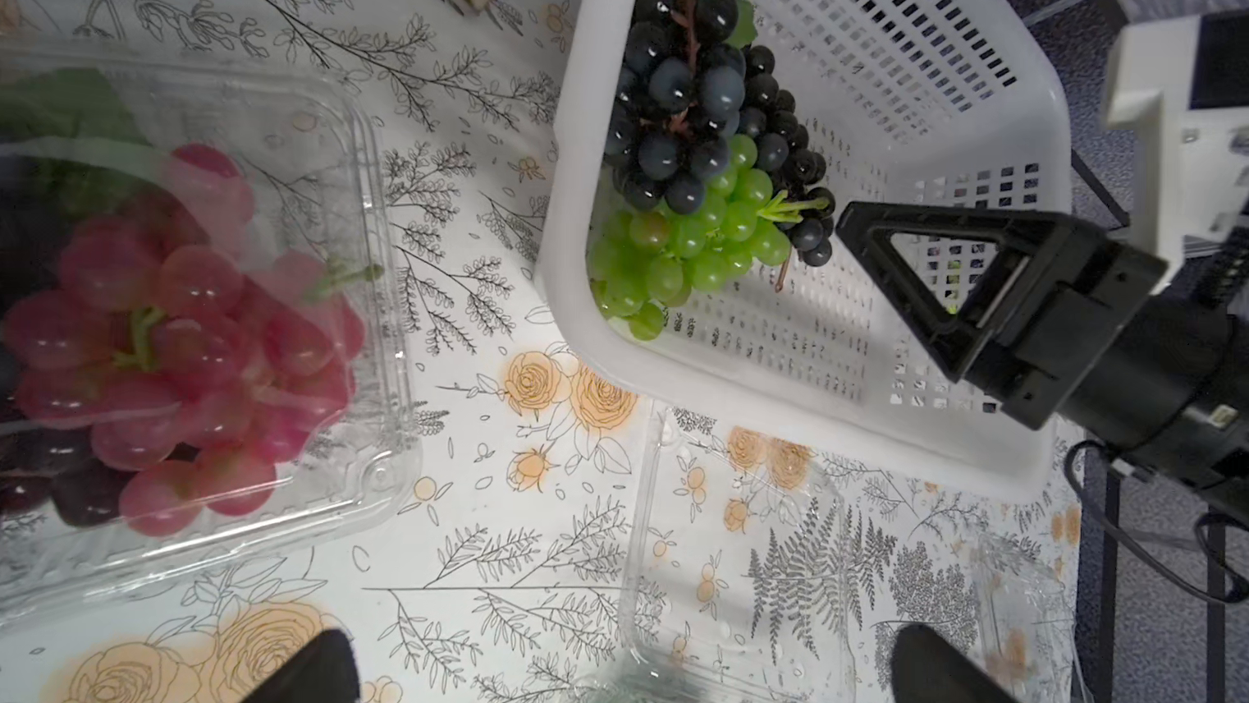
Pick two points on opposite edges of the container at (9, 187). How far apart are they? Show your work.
True size ≈ 17.0 cm
Edge pixels: (119, 48), (119, 593)
Size in the image = 593 - 48 = 545 px
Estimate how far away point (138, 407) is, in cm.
13.3
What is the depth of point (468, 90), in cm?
25.3
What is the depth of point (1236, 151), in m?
0.18
